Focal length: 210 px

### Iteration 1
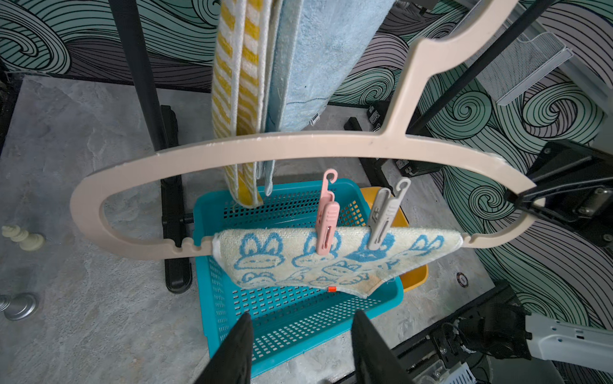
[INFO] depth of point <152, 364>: 0.323 m.
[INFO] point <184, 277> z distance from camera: 0.359 m.
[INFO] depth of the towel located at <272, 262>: 0.210 m.

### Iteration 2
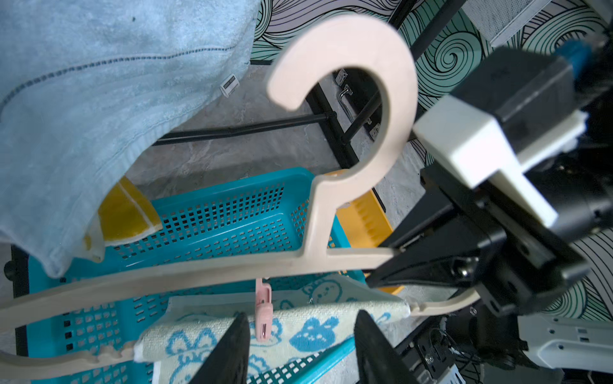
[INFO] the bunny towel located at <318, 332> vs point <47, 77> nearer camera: Point <47, 77>.
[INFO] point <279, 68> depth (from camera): 0.073 m.
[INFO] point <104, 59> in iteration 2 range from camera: 0.131 m.

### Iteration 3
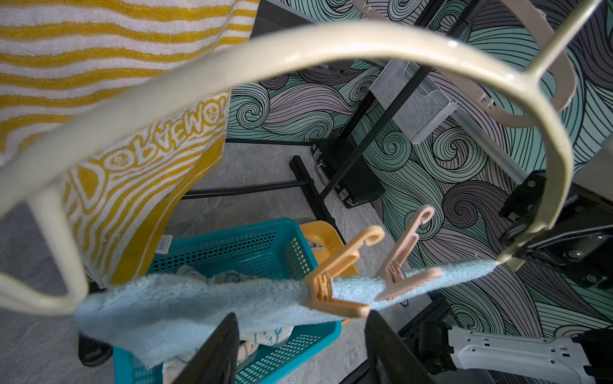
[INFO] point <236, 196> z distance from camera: 0.623 m.
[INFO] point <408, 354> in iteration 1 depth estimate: 0.476 m.
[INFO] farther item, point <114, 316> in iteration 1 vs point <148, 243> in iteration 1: Point <114, 316> in iteration 1.
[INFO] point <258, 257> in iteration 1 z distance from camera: 0.201 m.
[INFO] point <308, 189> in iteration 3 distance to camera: 0.744 m.
